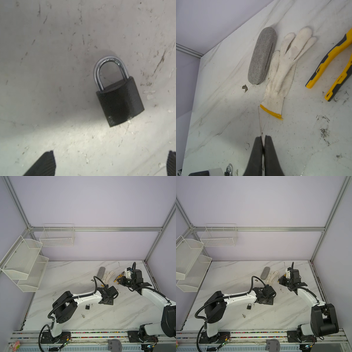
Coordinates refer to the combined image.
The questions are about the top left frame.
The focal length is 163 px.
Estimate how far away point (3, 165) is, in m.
0.129
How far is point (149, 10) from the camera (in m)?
0.136
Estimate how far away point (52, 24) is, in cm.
12.3
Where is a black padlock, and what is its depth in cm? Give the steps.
Position in the image: (119, 99)
Opposite edges: (103, 58), (128, 120)
Size in pixels = sqrt((128 - 103)**2 + (120 - 58)**2) = 67 px
Physical size ~ 5.1 cm
Depth = focal length * physical size / size in pixels = 163 * 5.1 / 67 = 12.4 cm
